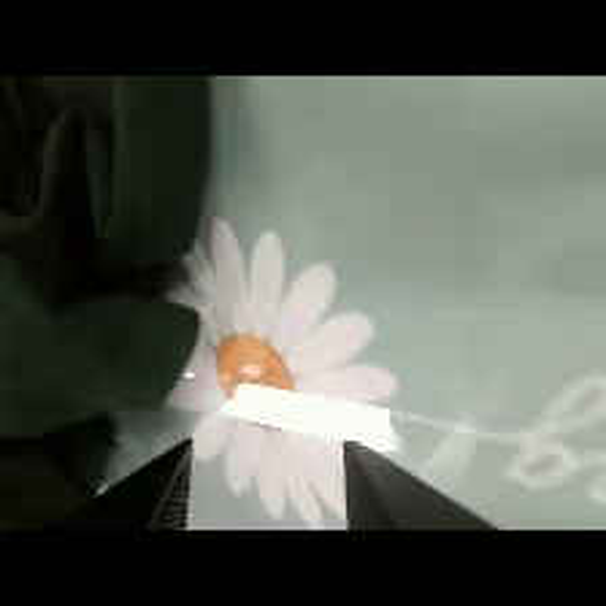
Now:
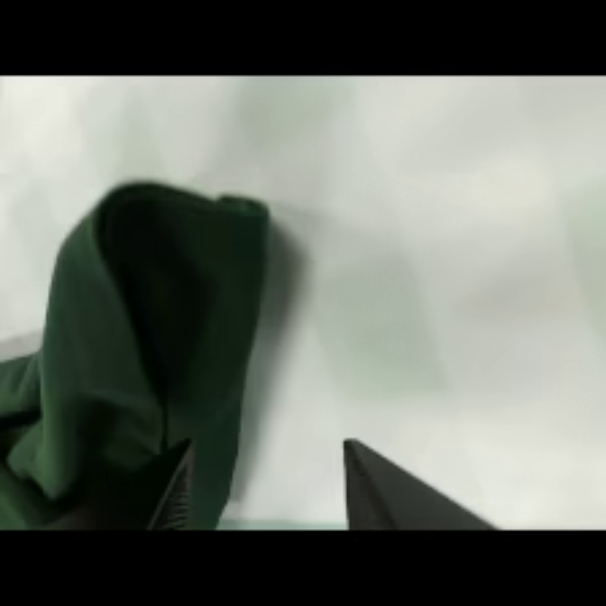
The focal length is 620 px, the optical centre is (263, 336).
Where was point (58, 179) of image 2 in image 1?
out of view
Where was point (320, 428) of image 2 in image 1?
out of view
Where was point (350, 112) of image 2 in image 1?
out of view
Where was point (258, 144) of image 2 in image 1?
out of view
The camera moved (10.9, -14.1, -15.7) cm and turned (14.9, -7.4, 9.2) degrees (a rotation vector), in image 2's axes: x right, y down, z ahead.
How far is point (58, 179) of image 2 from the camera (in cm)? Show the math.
In image 1: out of view, so can't triangulate
Depth by eye ≈ 28.3 cm
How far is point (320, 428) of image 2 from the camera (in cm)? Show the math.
In image 1: out of view, so can't triangulate
Depth by eye ≈ 23.1 cm
